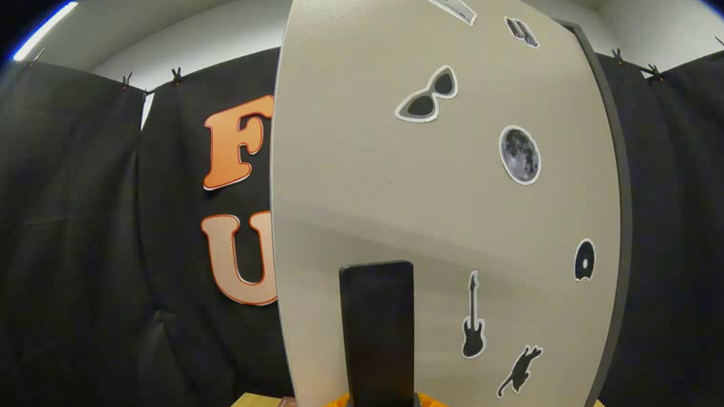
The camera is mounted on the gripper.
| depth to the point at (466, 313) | 14.4 centimetres |
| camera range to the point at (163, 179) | 100.1 centimetres |
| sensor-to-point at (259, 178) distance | 95.8 centimetres |
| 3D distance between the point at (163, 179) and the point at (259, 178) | 43.5 centimetres |
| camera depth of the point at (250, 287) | 93.2 centimetres |
